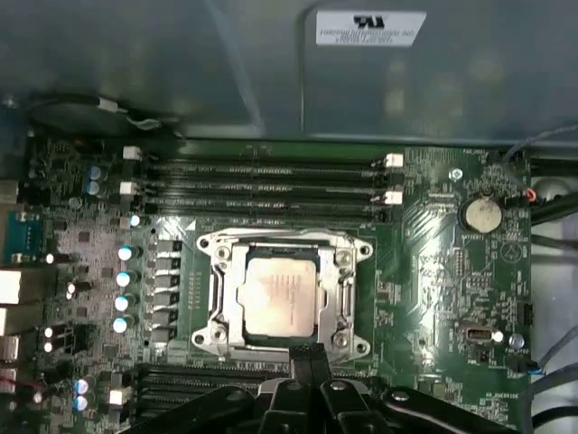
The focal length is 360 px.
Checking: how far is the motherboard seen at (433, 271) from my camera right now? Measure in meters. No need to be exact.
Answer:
~0.21 m
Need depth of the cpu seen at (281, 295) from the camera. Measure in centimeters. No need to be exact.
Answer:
~20 cm
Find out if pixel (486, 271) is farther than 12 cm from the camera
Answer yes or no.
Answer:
yes
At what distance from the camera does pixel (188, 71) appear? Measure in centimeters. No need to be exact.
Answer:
~14 cm
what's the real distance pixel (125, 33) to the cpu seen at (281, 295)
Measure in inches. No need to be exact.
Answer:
~6 in
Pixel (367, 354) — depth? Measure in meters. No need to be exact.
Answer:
~0.20 m
